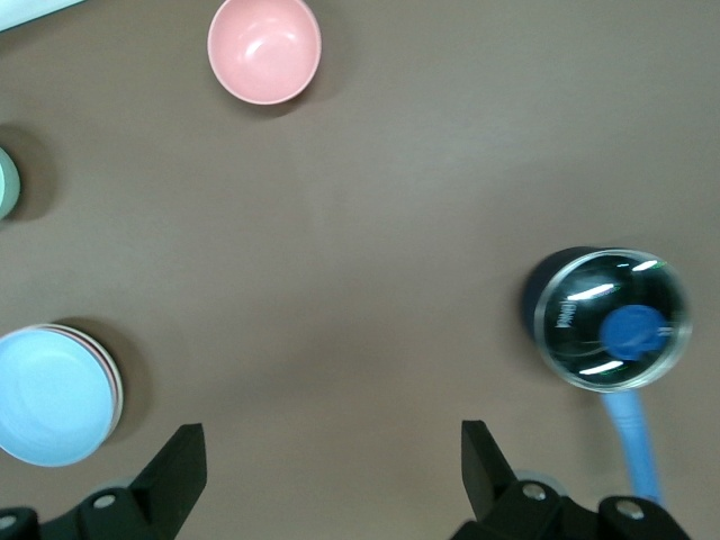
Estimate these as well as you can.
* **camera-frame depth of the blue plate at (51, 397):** 61.5 centimeters
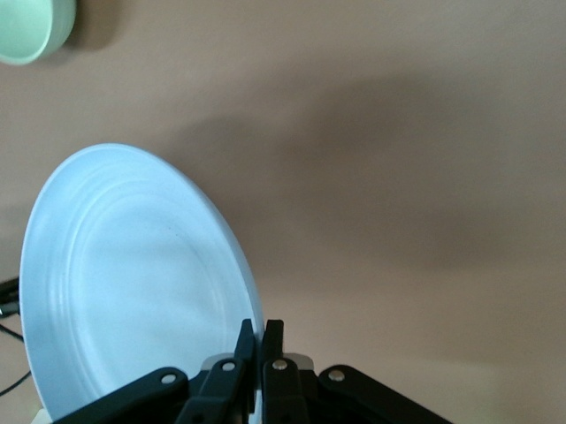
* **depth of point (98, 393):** 21.8 centimeters
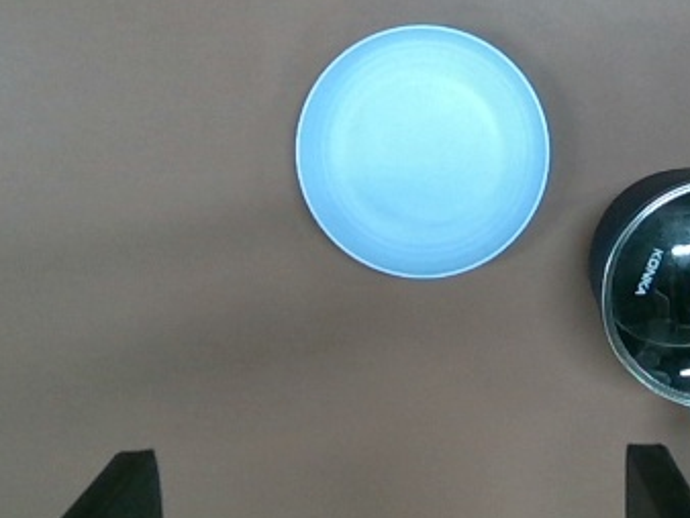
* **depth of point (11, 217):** 69.5 centimeters
